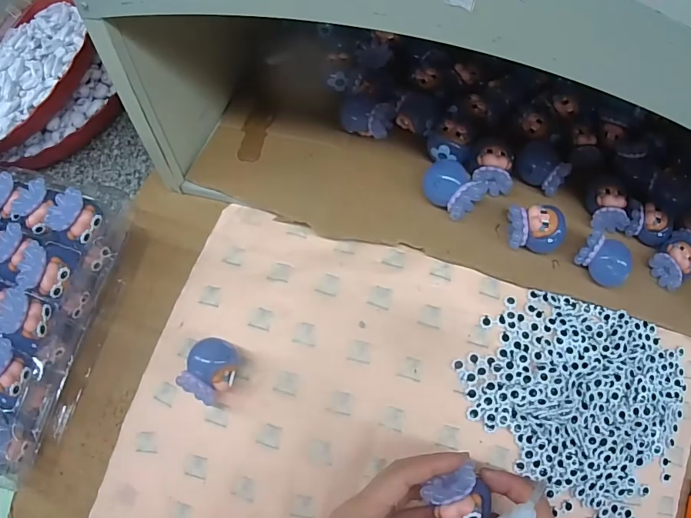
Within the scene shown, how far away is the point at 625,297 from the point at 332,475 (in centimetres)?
30.3

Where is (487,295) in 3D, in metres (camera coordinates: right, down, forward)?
(0.121, 0.029, 0.392)

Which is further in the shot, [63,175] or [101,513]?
[63,175]

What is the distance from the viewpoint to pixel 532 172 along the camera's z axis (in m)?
0.411

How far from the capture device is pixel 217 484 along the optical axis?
32.3 centimetres

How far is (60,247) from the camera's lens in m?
0.329

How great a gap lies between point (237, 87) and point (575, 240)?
37.6 cm

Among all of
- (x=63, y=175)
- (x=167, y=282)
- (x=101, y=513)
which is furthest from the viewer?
(x=63, y=175)

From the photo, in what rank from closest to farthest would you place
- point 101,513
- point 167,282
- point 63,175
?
point 101,513
point 167,282
point 63,175

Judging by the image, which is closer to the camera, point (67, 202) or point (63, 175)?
point (67, 202)

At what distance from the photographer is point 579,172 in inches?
16.50

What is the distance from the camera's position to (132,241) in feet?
1.370

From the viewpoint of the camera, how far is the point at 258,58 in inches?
19.85

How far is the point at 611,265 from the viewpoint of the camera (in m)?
0.363

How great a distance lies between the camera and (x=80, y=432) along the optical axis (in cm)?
33.5

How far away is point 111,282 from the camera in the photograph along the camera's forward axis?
39.0 cm

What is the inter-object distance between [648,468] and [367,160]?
0.379 meters

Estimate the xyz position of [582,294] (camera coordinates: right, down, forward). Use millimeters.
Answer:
(211, 27, 385)

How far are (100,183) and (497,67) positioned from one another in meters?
0.438

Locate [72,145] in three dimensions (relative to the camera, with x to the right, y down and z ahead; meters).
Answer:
(-0.296, -0.133, 0.448)

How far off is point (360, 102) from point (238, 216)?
0.160 m

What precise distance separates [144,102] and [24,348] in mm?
211
